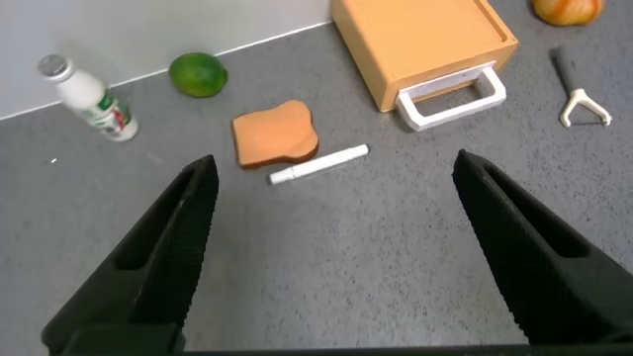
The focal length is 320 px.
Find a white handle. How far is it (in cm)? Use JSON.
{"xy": [482, 73], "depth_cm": 45.2}
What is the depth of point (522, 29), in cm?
52.9
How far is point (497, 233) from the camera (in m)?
0.094
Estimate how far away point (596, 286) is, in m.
0.066
